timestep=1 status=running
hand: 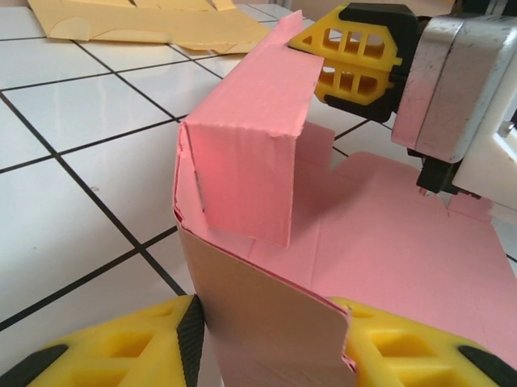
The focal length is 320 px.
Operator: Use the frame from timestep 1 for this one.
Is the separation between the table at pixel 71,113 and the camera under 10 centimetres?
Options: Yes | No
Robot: No
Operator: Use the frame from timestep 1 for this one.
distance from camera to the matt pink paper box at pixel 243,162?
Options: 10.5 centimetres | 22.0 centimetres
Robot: 10.5 centimetres
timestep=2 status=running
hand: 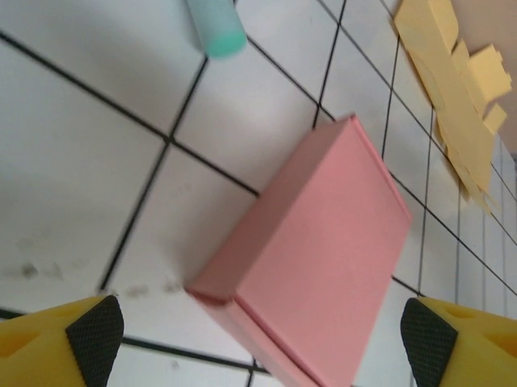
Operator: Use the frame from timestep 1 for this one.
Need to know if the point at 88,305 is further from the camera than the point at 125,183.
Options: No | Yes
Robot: No
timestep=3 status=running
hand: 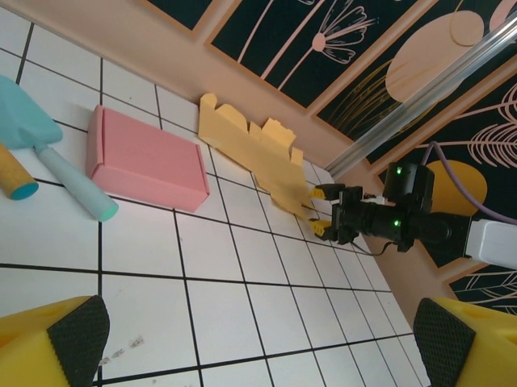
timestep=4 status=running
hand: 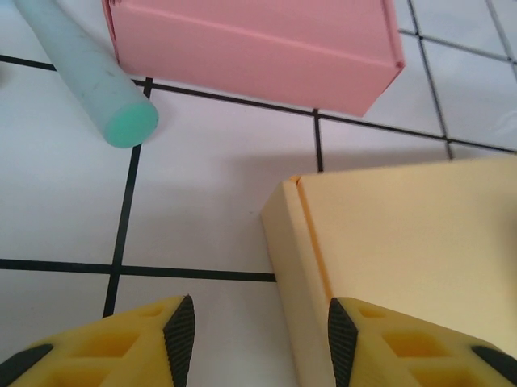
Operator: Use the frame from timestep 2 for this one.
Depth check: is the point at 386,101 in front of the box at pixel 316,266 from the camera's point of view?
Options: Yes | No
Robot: No
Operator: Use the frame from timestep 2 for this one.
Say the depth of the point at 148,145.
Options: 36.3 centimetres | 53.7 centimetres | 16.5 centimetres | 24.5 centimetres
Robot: 16.5 centimetres
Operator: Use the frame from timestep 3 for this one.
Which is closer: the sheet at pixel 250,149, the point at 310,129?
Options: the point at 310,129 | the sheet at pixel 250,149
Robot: the sheet at pixel 250,149
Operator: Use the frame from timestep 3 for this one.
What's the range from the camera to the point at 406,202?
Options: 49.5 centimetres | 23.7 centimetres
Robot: 49.5 centimetres
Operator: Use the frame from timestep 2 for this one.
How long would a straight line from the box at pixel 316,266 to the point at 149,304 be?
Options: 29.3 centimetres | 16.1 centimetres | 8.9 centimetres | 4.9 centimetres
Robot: 8.9 centimetres
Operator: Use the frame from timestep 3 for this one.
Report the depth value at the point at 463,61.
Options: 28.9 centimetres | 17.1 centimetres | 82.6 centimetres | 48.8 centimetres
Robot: 82.6 centimetres
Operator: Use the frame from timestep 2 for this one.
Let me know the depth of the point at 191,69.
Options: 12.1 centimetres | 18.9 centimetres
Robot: 18.9 centimetres
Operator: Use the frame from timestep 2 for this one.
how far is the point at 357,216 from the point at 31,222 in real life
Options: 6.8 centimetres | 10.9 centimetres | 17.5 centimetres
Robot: 17.5 centimetres
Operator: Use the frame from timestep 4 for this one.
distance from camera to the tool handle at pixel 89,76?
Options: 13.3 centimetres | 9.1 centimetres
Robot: 13.3 centimetres
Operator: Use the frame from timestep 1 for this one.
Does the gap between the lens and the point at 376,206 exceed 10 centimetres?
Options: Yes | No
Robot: Yes
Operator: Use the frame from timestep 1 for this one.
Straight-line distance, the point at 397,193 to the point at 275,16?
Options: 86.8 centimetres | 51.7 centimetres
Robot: 51.7 centimetres
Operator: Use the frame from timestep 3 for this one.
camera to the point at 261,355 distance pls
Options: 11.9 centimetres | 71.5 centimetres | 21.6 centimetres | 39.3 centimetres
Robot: 39.3 centimetres
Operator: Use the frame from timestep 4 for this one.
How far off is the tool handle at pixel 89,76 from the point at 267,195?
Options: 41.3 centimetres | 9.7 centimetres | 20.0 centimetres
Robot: 9.7 centimetres
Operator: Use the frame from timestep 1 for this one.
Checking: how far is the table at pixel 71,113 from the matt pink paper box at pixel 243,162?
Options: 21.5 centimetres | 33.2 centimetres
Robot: 21.5 centimetres
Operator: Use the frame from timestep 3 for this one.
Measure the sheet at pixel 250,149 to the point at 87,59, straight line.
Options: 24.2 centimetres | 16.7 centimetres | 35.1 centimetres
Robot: 35.1 centimetres
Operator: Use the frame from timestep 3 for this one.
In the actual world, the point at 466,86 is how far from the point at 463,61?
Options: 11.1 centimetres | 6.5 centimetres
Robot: 6.5 centimetres
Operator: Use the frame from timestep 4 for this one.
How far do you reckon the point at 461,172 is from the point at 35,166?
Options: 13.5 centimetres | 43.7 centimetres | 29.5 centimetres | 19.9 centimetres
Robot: 19.9 centimetres
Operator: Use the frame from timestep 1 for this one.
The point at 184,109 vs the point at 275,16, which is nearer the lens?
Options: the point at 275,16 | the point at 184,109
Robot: the point at 184,109
